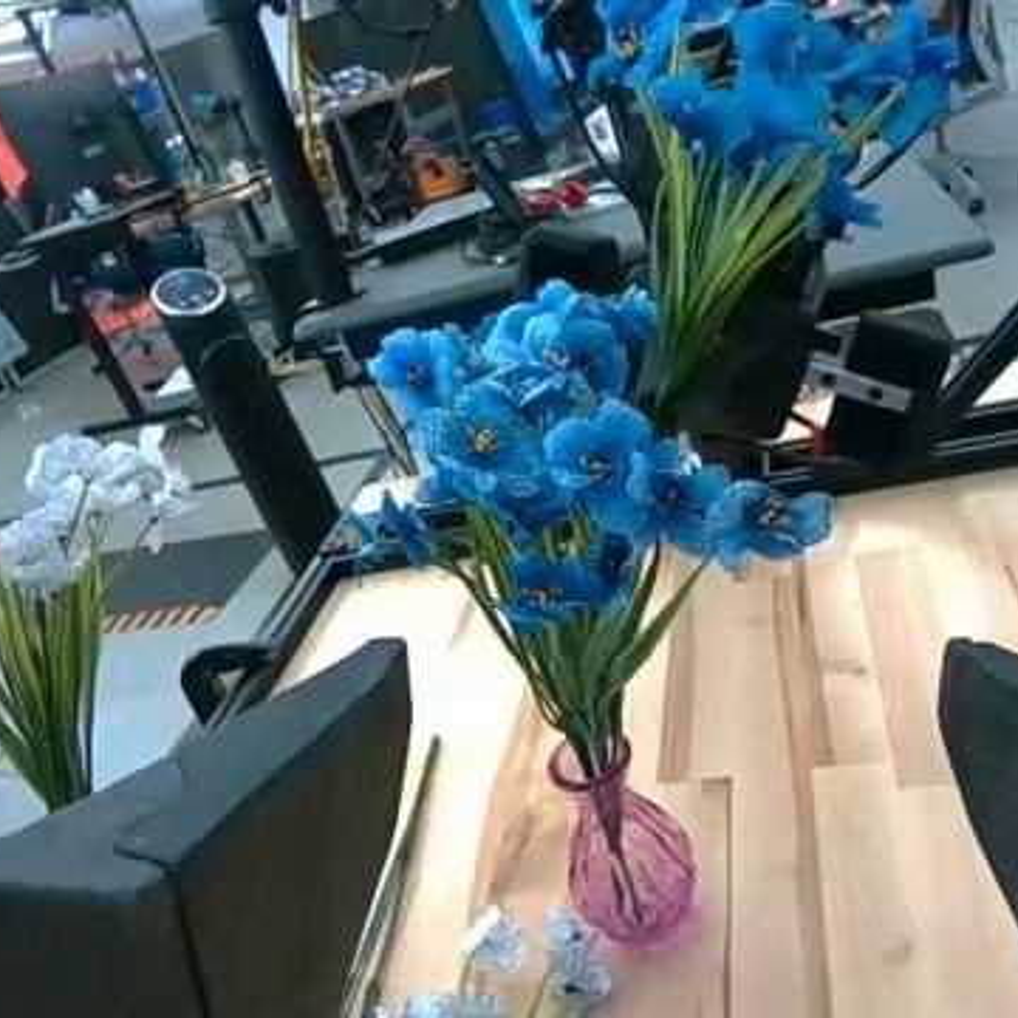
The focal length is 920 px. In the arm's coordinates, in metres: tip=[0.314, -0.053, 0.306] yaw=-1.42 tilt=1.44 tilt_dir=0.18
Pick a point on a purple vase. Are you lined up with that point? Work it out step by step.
Purple vase: at (629, 838)
Going straight down, the gripper lands: below the image
Offset right in the image ≈ -0.052 m
Offset up in the image ≈ 0.208 m
Image right, in the arm's axes = (cos(yaw), sin(yaw)) = (cos(-1.42), sin(-1.42)) = (0.150, -0.989)
Image up, in the arm's axes = (-sin(yaw), cos(yaw)) = (0.989, 0.150)
Move = offset right * image right + offset up * image up = -0.052 * (0.150, -0.989) + 0.208 * (0.989, 0.150) = (0.198, 0.083) m
Target = tip + move = (0.314, -0.053) + (0.198, 0.083) = (0.512, 0.030) m
Length of the move = sqrt(0.198^2 + 0.083^2) = 0.215 m
Lined up (within 0.02 m)? 0.215 >= 0.02, so no
